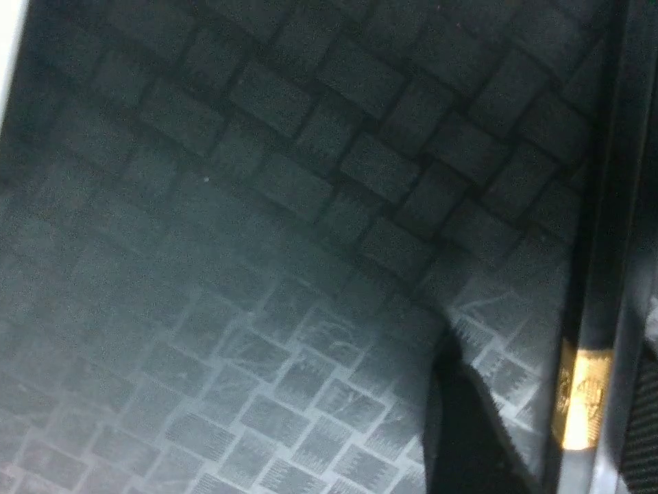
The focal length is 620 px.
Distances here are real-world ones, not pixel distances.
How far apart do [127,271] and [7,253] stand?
22 mm

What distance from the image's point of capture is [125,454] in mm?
126

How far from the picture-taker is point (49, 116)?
0.106m

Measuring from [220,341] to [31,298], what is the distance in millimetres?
36

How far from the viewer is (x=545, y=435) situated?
0.127 metres

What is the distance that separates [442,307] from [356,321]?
17mm

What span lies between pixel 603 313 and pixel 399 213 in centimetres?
4.1

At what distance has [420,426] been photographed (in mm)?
126

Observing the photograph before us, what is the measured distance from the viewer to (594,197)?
0.111 meters

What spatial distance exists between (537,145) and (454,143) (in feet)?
0.048

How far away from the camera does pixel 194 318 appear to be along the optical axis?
0.386 feet

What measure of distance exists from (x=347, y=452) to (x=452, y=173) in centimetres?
6.1

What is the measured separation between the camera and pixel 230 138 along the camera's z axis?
4.24 inches

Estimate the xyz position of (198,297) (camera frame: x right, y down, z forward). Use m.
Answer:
(-0.025, 0.010, 0.117)

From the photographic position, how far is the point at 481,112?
10.8 cm

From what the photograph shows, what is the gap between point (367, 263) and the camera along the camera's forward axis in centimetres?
11.5

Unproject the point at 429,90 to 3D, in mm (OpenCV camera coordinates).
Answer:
(17, -27, 106)

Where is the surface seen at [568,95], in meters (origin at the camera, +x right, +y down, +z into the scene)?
(0.041, -0.026, 0.107)
